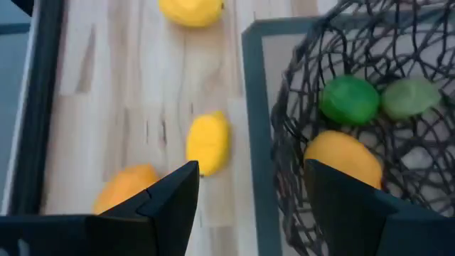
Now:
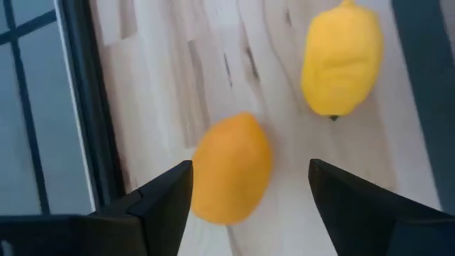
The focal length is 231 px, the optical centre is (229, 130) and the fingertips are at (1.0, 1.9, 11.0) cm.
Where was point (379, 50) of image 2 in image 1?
[224, 142]
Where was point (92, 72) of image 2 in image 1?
[43, 110]
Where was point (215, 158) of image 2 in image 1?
[118, 190]
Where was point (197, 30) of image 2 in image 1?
[132, 104]
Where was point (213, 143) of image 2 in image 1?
[119, 182]
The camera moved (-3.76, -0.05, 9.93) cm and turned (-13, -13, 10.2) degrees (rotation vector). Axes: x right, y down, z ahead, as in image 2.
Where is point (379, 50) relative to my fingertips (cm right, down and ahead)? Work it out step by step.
In image 1: (224, 142)
Lens distortion: small
Without the rotation = (224, 142) rotated by (13, 13, -10.2) degrees = (275, 85)
Shift in x = 275 - 379 = -104 px
Pixels from centre = 275 - 229 = 46 px
Depth = (focal length · move right - pixels from centre · move ahead) / shift = (231 · (-3.76) - 46 · 9.93) / (-104) = (-868.56 - 456.78) / (-104) = -1325.34 / (-104) = 12.7 cm
Right of the camera = (x - centre x) · depth / focal length = (379 - 229) · 12.7 / 231 = 8.2 cm
Down from the camera = (y - centre y) · depth / focal length = (50 - 130) · 12.7 / 231 = -4.4 cm
From the fingertips = (right, down, depth) - fingertips = (8.2, -4.4, 12.7) - (1.0, 1.9, 11.0) = (7.2, -6.3, 1.7) cm
Is that point where the fingertips would close? no
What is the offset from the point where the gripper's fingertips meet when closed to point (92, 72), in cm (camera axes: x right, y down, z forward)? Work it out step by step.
In image 1: (43, 110)
Lens distortion: small, but the parallax is too slight for a reliable depth
Depth ≈ 22.2 cm
Right of the camera ≈ -13.3 cm
Down from the camera ≈ -5.7 cm
From the fingertips = (right, down, depth) - fingertips = (-13.3, -5.7, 22.2) - (1.0, 1.9, 11.0) = (-14.3, -7.6, 11.2) cm
Is that point where the fingertips would close? no
